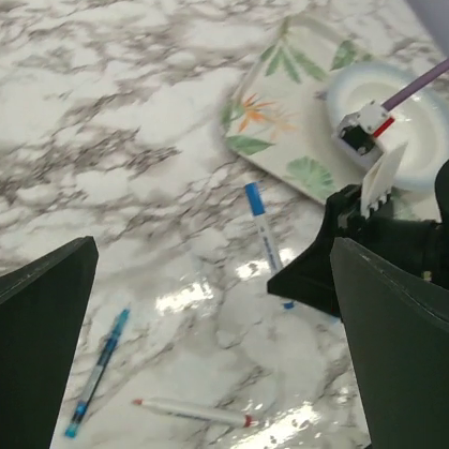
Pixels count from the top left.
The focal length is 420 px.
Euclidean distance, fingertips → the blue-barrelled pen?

About 29.4 centimetres straight-line.

